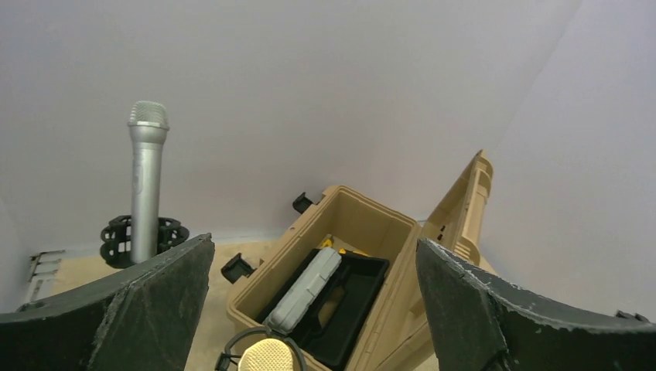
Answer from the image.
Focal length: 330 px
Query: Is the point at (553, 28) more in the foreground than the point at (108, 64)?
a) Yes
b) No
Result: b
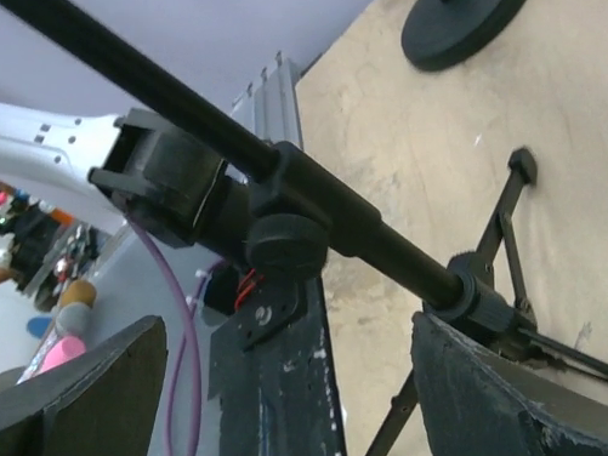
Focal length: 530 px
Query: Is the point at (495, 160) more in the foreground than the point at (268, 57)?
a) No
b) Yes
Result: b
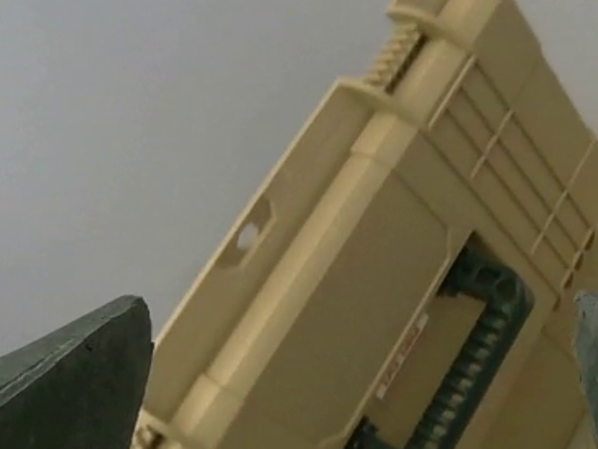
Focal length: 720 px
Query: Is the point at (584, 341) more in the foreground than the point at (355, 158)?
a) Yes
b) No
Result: a
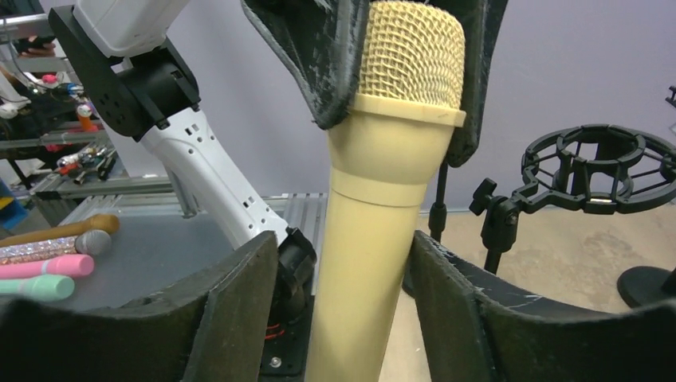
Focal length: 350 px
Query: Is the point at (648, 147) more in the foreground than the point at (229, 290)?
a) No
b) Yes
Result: a
